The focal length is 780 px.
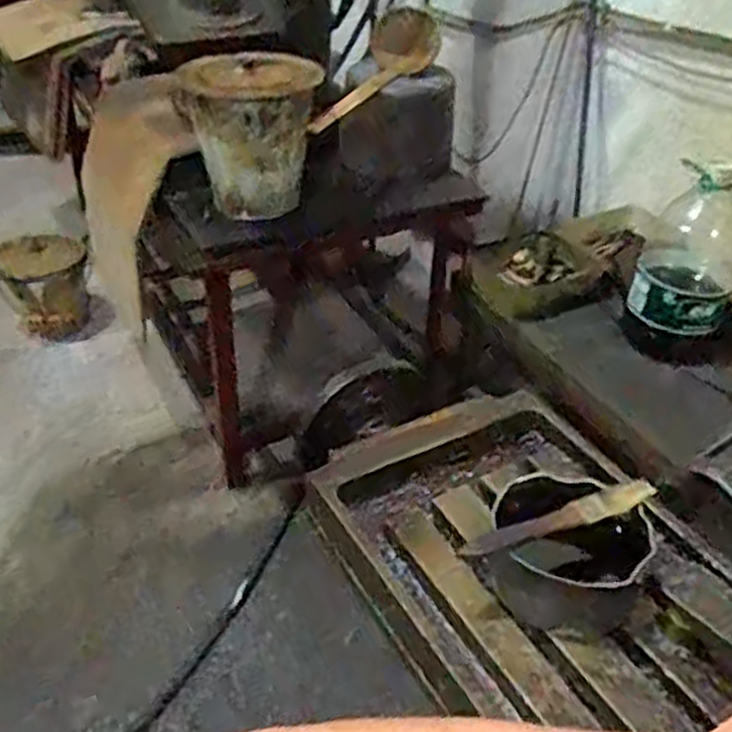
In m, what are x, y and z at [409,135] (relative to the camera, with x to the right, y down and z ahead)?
(0.088, -0.466, 1.579)

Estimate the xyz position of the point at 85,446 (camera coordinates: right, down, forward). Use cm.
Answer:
(-70.6, 20.3, 197.1)

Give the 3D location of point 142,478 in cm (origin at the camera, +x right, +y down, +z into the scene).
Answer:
(-54.8, 27.5, 192.2)

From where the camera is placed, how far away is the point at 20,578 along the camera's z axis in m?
1.617

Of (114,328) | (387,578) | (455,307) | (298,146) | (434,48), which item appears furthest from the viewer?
(114,328)

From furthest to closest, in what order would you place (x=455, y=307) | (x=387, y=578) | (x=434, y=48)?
(x=455, y=307) → (x=434, y=48) → (x=387, y=578)

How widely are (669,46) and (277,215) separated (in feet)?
3.619

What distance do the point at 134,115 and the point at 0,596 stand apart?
1.054m

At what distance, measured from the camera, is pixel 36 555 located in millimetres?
1634

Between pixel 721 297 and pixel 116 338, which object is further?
pixel 116 338

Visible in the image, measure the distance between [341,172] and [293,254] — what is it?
193 millimetres

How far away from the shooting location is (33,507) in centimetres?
171.0

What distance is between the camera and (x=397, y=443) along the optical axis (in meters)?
0.693

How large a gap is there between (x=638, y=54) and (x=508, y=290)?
2.463 ft

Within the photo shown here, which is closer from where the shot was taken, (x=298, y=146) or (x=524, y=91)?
(x=298, y=146)

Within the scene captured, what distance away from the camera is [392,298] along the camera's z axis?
2480mm

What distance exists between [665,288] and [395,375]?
0.610m

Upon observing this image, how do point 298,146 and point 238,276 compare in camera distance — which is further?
point 238,276

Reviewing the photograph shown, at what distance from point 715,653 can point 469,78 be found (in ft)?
6.422

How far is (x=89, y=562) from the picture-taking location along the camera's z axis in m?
1.644

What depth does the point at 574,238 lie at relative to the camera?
5.784 ft

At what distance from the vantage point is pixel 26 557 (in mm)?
1635

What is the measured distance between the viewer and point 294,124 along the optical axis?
1.375 m
